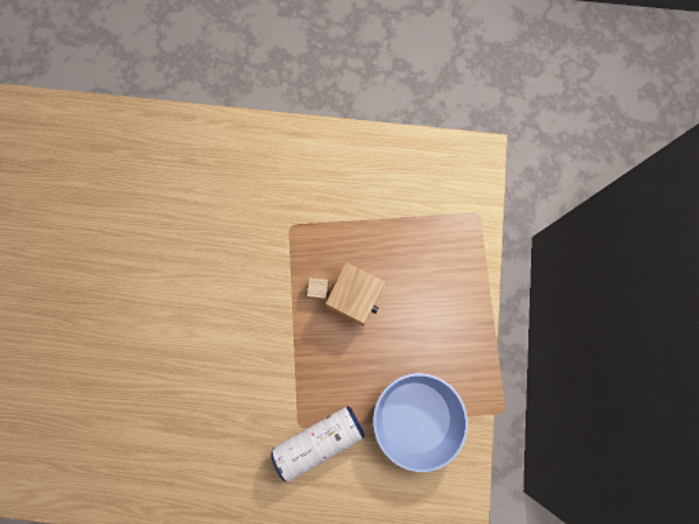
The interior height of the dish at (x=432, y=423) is 0.05 m.
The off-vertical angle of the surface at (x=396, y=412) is 90°.
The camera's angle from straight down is 12°.
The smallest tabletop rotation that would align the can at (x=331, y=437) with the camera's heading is 61°.
